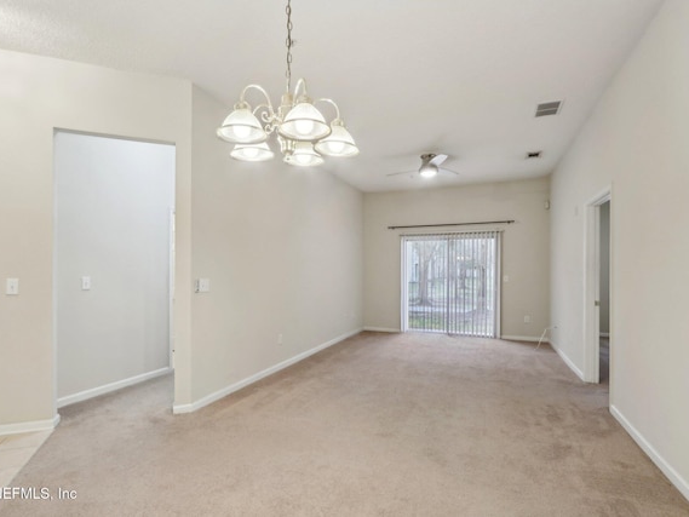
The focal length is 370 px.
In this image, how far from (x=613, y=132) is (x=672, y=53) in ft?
3.60

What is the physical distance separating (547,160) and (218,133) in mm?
5265

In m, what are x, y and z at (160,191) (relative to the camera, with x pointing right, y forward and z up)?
(-2.17, 4.30, 0.78)

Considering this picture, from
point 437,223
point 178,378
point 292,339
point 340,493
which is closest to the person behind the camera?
point 340,493

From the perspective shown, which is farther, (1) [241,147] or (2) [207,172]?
(2) [207,172]

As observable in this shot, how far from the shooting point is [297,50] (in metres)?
2.75

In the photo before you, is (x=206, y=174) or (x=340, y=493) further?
(x=206, y=174)

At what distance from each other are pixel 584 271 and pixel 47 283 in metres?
5.20

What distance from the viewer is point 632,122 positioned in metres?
2.90

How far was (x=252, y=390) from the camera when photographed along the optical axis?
3.80 m

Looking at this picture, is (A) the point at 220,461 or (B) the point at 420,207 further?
(B) the point at 420,207

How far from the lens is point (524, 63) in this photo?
2.98 metres

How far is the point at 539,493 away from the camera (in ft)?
6.99

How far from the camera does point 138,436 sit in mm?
2734

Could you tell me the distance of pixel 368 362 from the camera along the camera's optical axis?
504 centimetres

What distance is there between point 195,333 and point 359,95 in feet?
8.65

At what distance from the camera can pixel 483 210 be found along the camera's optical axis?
23.1ft

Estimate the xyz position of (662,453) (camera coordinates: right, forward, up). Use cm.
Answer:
(196, 239, -121)

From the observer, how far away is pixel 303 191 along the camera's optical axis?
206 inches

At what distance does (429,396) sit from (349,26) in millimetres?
3265

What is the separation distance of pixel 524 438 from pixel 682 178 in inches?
77.8

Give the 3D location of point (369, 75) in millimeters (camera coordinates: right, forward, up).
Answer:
(207, 3142, 1535)

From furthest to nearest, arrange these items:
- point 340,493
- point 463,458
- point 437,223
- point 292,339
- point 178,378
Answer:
point 437,223, point 292,339, point 178,378, point 463,458, point 340,493
